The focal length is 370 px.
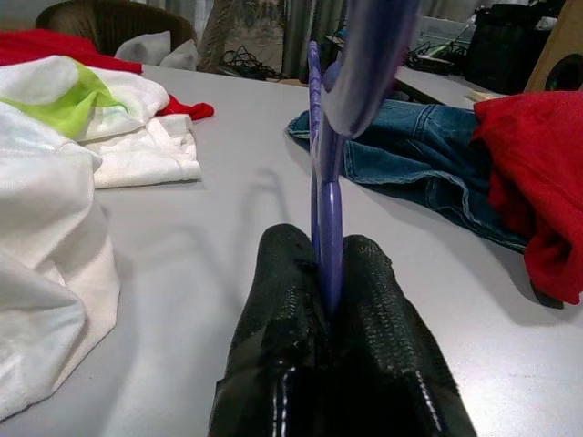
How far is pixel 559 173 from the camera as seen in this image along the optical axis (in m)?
0.27

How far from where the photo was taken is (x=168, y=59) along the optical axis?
123.9 cm

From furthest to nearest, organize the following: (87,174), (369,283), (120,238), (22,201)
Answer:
(120,238) → (87,174) → (22,201) → (369,283)

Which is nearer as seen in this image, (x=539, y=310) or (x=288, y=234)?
(x=288, y=234)

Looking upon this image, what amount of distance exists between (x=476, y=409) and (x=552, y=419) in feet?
0.12

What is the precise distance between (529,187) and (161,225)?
26.1 centimetres

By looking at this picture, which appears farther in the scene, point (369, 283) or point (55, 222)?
point (55, 222)

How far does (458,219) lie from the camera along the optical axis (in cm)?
32.1

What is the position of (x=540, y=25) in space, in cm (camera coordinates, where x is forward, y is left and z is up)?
(102.6, -69.4, 53.7)

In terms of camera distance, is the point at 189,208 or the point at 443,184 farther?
the point at 443,184

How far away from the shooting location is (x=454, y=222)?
0.32 meters

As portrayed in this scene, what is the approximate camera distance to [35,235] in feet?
0.48

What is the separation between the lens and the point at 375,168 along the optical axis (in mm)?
372

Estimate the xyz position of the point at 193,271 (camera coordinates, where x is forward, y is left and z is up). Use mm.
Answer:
(213, 56, -31)

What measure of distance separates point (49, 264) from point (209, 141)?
0.26 metres

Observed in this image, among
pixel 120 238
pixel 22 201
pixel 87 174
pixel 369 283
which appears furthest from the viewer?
pixel 120 238

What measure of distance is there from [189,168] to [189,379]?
18.6 cm

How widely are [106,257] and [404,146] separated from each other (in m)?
0.33

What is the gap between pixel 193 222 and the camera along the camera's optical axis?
0.843 feet

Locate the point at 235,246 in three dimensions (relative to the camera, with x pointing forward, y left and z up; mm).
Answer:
(242, 36, -18)

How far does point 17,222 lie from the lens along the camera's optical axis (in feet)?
0.45

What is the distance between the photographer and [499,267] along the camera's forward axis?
272 millimetres

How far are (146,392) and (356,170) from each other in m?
0.28
